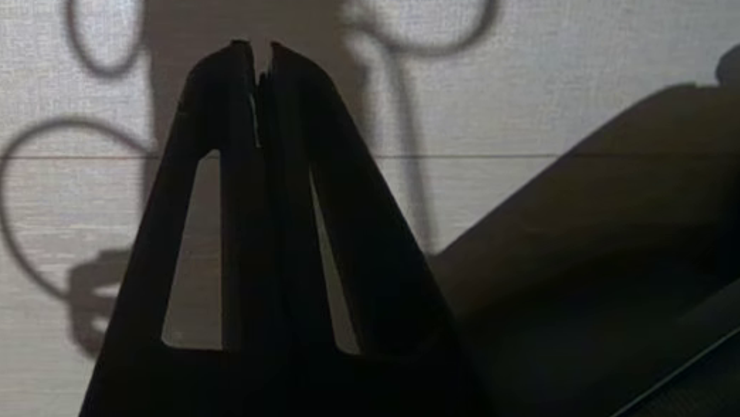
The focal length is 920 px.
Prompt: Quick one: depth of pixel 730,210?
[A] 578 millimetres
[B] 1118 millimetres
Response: [A]

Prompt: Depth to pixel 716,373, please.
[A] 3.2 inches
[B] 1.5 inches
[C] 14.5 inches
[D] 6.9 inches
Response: [C]

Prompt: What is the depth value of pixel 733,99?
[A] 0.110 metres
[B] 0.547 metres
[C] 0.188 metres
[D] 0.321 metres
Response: [B]

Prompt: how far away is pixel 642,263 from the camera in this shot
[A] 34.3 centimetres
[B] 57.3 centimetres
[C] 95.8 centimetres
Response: [B]

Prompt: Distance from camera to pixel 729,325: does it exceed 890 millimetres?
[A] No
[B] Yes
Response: [A]

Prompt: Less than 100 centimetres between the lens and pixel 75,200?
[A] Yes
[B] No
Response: [A]

